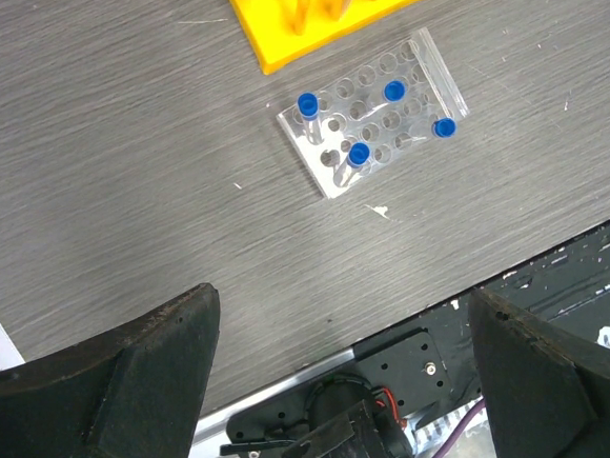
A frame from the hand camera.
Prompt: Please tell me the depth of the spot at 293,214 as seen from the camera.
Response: ~38.6 centimeters.

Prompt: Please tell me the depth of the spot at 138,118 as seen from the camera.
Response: ~37.0 centimeters.

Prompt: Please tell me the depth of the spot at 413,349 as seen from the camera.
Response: ~40.2 centimeters.

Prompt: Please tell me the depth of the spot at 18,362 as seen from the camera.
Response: ~39.5 centimeters.

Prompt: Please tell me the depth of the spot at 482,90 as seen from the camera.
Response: ~37.9 centimeters.

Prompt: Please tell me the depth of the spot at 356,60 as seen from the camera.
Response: ~37.1 centimeters.

